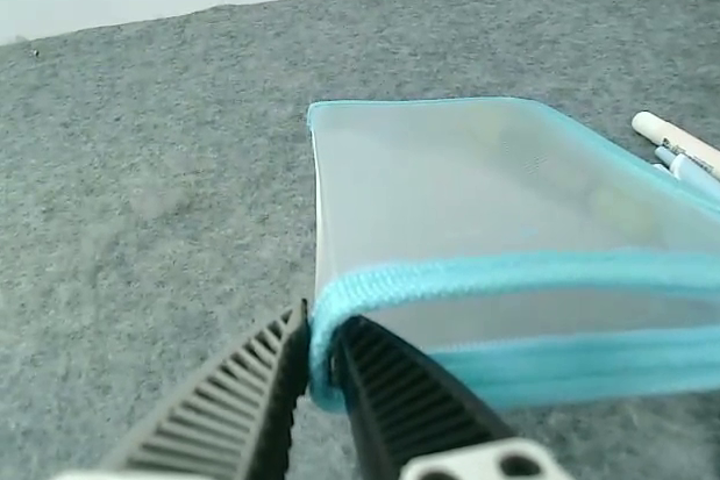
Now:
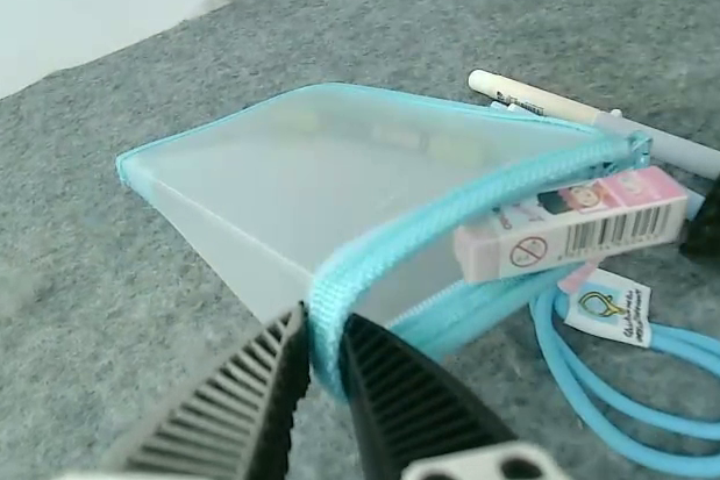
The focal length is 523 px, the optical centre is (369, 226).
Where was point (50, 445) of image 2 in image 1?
[166, 348]
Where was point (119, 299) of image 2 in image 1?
[249, 234]
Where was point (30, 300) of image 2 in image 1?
[170, 211]
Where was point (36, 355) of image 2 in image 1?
[165, 263]
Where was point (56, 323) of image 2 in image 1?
[188, 239]
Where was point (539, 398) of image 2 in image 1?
[649, 451]
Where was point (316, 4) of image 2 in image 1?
[488, 1]
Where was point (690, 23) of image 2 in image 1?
out of view
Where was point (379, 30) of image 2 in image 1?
[548, 43]
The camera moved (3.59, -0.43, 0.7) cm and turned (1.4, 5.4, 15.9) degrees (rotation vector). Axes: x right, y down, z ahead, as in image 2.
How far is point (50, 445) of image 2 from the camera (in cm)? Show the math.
Same point in image 1: (166, 348)
Lens distortion: small
Without the rotation = (166, 348) rotated by (-1.4, -5.4, -15.9) degrees = (152, 427)
Parallax in x = 152 - 50 = 102 px
Pixels from centre = 152 - 369 = -217 px
Depth = (focal length × move right - pixels from centre × move ahead) / parallax = (523 × 3.59 - (-217) × 0.7) / 102 = (1877.57 - (-151.9)) / 102 = 2029.47 / 102 = 19.9 cm
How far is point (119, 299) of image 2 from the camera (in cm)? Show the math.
Same point in image 1: (249, 234)
Lens distortion: small
Without the rotation = (249, 234) rotated by (-1.4, -5.4, -15.9) degrees = (205, 287)
Parallax in x = 205 - 119 = 86 px
Pixels from centre = 205 - 369 = -164 px
Depth = (focal length × move right - pixels from centre × move ahead) / parallax = (523 × 3.59 - (-164) × 0.7) / 86 = (1877.57 - (-114.8)) / 86 = 1992.37 / 86 = 23.2 cm
